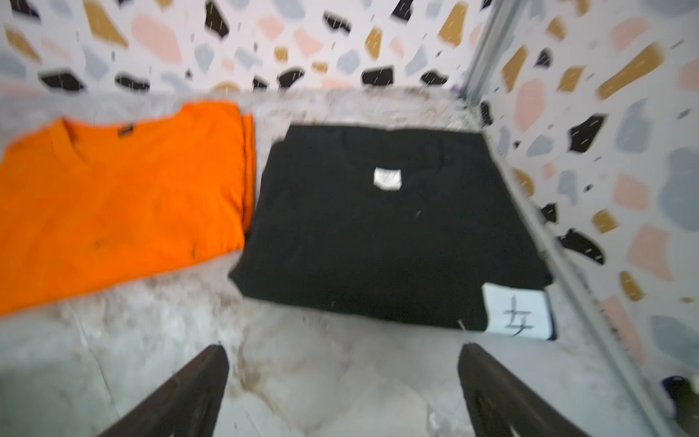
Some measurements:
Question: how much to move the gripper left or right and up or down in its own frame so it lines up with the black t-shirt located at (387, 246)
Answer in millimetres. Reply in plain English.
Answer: The in-plane displacement from the gripper axis to the black t-shirt located at (387, 246) amounts to 37 millimetres to the right and 35 millimetres down.

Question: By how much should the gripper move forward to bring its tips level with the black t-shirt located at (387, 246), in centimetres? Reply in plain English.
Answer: Along the gripper's pointing direction, the black t-shirt located at (387, 246) lies ahead of the fingertips by 12.7 centimetres.

